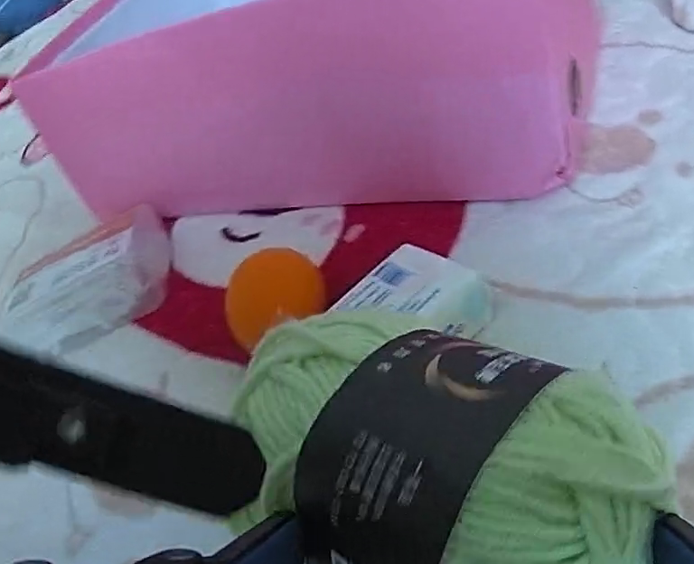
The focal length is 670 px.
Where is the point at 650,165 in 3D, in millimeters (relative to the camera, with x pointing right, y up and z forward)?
(131, 55, 274)

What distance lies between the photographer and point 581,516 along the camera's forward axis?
4.06 inches

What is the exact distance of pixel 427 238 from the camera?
0.944 ft

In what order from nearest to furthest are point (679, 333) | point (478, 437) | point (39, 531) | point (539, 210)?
point (478, 437) < point (679, 333) < point (39, 531) < point (539, 210)

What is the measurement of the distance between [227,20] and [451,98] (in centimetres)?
9.7

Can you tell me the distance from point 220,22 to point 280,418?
0.182 m

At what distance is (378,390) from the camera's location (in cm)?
13.0

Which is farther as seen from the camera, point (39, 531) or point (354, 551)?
point (39, 531)

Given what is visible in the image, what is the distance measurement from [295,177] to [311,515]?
0.215m

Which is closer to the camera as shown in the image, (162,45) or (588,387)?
(588,387)

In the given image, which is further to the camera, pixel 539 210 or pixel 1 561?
pixel 539 210

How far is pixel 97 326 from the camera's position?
1.016ft

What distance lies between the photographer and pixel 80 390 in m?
0.100

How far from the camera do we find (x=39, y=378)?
0.094m

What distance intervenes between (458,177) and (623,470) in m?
0.195

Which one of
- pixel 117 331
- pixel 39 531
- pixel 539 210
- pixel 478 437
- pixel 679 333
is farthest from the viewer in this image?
pixel 117 331

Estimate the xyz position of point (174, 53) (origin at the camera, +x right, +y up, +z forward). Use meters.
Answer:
(-0.078, 0.101, 0.280)

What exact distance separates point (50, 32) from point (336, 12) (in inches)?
28.30

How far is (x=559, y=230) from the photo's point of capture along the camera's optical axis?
26.5cm

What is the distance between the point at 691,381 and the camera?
19.1 cm

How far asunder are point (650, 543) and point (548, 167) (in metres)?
0.188

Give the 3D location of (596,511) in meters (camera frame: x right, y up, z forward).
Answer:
(0.042, -0.039, 0.104)

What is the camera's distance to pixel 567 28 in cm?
25.3
